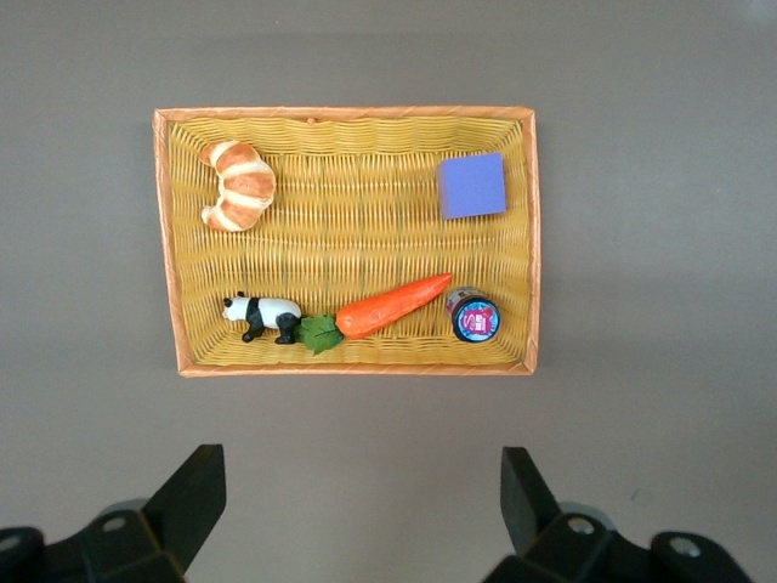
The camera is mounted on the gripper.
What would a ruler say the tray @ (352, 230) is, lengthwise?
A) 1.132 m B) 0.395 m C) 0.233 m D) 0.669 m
B

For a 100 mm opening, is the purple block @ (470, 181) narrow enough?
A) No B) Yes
B

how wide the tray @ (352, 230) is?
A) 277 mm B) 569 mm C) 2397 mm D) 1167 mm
A

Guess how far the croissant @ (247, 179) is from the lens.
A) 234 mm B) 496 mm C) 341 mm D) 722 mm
B

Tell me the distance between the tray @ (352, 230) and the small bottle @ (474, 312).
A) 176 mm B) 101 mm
A

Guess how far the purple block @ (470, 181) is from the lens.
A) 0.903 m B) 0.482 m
B

